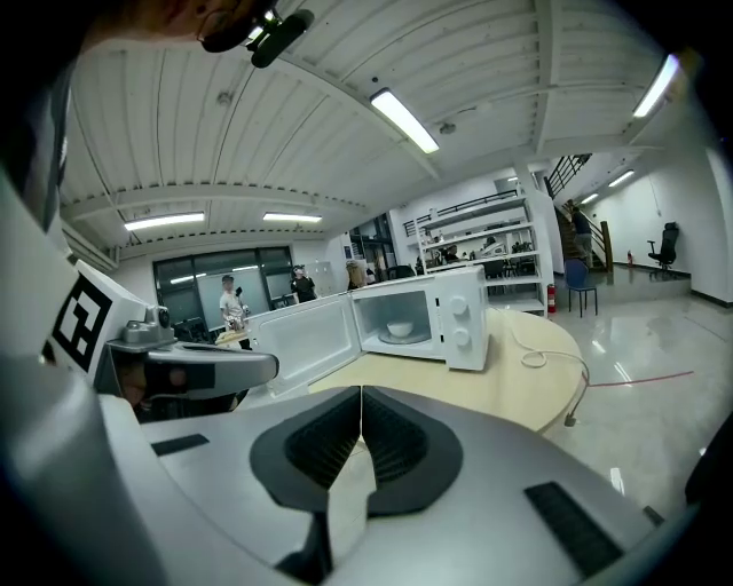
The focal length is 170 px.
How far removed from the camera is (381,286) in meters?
0.542

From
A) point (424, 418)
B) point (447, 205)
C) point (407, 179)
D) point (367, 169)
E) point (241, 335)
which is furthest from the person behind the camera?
point (447, 205)

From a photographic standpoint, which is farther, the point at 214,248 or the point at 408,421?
the point at 214,248

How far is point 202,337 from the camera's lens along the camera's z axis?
307.4cm

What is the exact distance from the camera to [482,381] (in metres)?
0.343

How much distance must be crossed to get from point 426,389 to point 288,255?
5190 millimetres

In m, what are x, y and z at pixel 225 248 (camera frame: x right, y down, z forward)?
(-3.317, -1.266, 3.463)

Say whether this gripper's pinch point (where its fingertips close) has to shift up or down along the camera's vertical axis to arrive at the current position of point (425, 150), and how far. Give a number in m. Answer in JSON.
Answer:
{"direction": "up", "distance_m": 1.958}

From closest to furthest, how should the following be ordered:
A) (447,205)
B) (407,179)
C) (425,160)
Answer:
1. (425,160)
2. (407,179)
3. (447,205)

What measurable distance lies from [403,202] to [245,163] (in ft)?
10.201

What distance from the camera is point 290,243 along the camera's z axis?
4.555m

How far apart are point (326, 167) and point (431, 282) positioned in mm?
2787

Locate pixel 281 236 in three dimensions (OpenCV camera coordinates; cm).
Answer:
(-221.4, -176.9, 432.1)

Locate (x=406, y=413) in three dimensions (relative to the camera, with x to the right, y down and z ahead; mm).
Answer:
(20, 51, 70)

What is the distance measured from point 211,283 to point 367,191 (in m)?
4.110

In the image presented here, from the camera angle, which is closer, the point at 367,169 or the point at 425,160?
the point at 425,160

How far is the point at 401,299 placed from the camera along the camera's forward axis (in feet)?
2.655

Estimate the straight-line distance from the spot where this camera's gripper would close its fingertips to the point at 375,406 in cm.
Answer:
2.4

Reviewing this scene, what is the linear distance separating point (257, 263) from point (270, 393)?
4.635 metres

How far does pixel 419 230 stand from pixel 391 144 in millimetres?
1645

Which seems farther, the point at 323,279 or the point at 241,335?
the point at 323,279

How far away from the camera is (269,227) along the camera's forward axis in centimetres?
382.4

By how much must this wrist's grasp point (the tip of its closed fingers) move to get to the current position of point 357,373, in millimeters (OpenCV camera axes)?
(-8, 184, 435)

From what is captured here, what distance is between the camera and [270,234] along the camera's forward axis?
411.5 centimetres

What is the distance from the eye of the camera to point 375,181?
2921mm

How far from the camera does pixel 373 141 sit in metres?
1.823

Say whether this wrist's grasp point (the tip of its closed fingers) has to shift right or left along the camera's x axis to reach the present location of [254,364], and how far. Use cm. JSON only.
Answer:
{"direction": "left", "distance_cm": 7.9}
